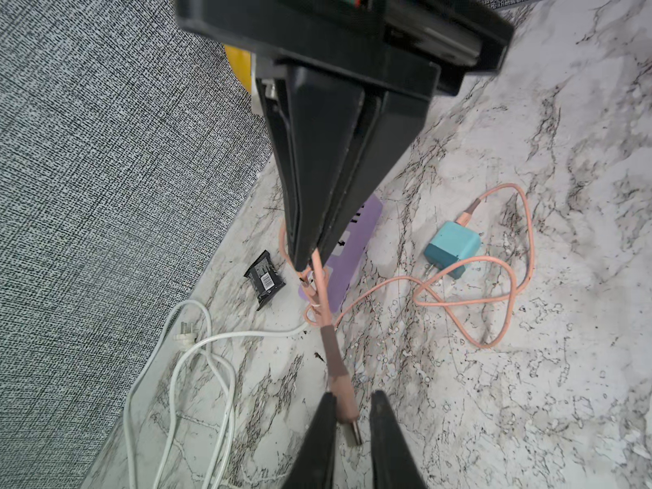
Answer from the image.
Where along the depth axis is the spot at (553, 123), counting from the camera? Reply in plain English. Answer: From the viewpoint of this photo, the spot at (553, 123) is 28.4 centimeters away.
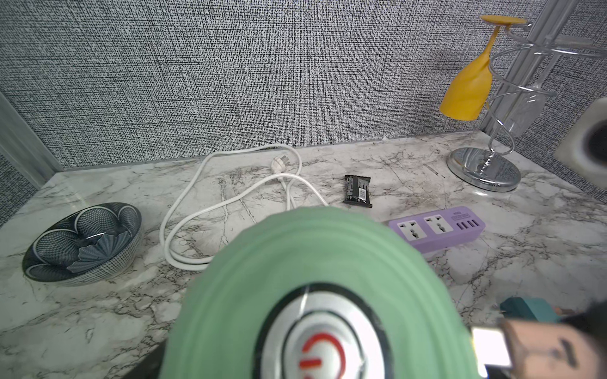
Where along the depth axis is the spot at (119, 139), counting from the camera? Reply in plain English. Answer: From the viewpoint of this photo, the spot at (119, 139) is 46.4 centimeters away.
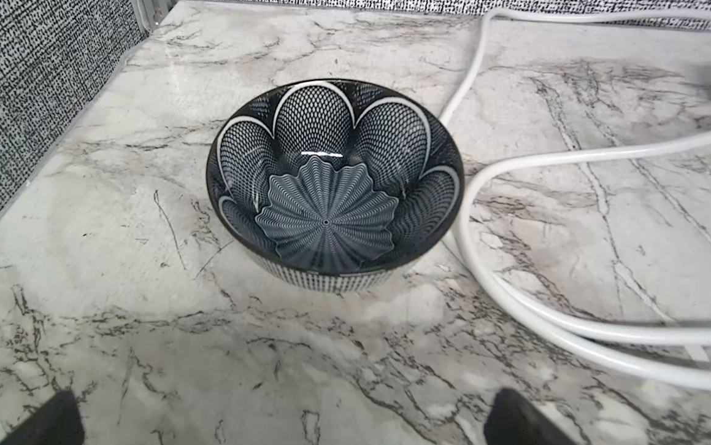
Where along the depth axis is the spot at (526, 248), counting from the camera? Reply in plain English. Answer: From the viewpoint of this photo, the spot at (526, 248) is 23.7 centimeters away.
